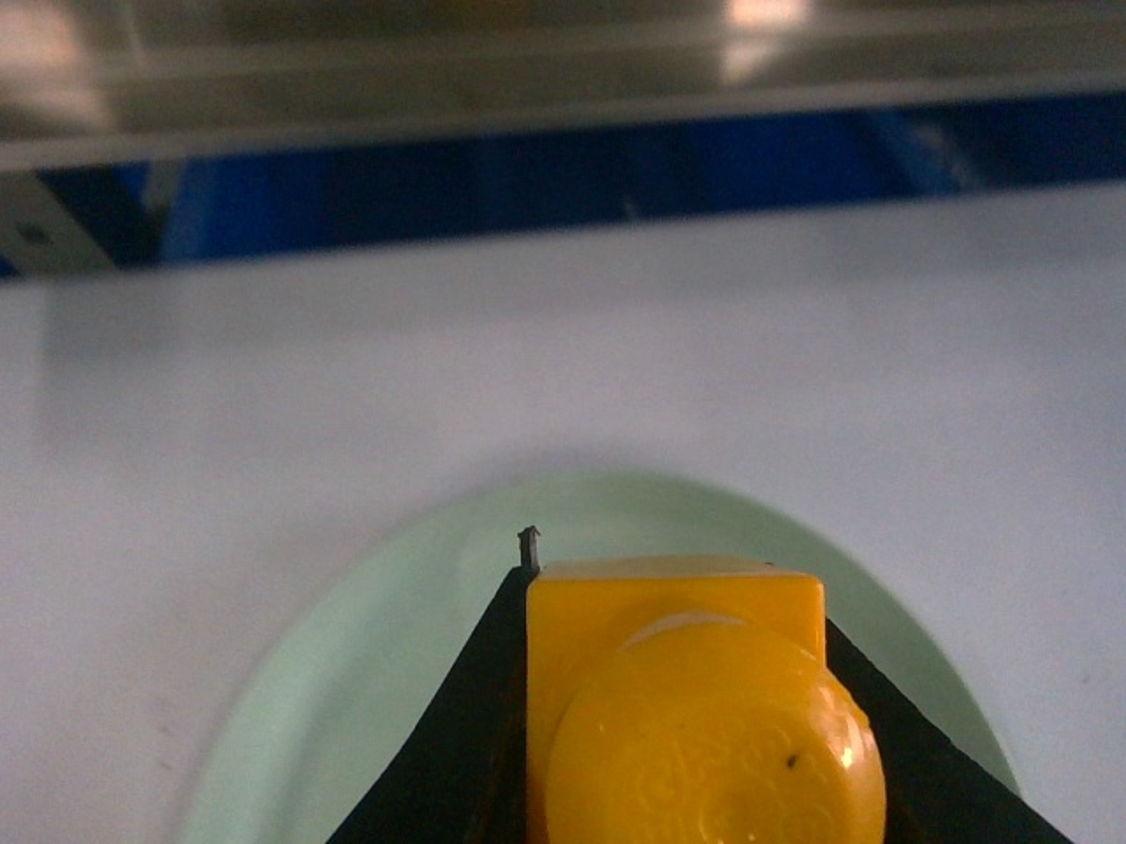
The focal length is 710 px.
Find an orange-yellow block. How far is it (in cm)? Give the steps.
Location: (690, 716)
Edge pixels: (528, 700), (852, 700)
Span in the image = 852 − 528 = 324 px
Actual span ≈ 3.0 cm
Depth = focal length × actual span / span in the image = 710 × 3.0 / 324 = 6.6 cm
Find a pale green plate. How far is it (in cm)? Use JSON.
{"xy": [335, 702], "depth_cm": 17.0}
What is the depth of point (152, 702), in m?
0.173
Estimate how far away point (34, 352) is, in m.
0.212
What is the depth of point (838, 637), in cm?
8.2
